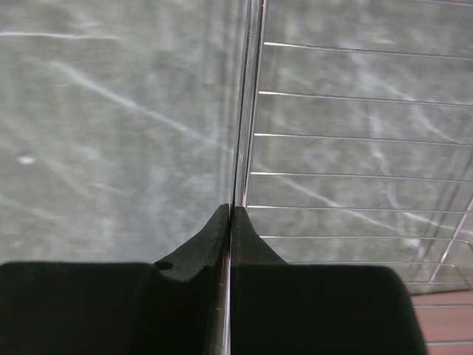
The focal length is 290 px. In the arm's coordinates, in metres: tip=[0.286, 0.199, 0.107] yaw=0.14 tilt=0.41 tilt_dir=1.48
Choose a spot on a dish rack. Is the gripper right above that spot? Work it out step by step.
Dish rack: pixel (261, 136)
Going straight down, the gripper lands at: (224, 144)
Offset right in the picture ~ 0.030 m
Offset up in the picture ~ 0.007 m
Picture right, in the arm's axes = (cos(yaw), sin(yaw)) = (cos(0.14), sin(0.14)) = (0.990, 0.140)
Picture up, in the arm's axes = (-sin(yaw), cos(yaw)) = (-0.140, 0.990)
Move = offset right * picture right + offset up * picture up = 0.030 * (0.990, 0.140) + 0.007 * (-0.140, 0.990) = (0.029, 0.011) m
Goal = tip + move = (0.286, 0.199) + (0.029, 0.011) = (0.315, 0.210) m
Length of the move = sqrt(0.029**2 + 0.011**2) = 0.031 m
Lined up (within 0.02 m)? 0.031 >= 0.02, so no
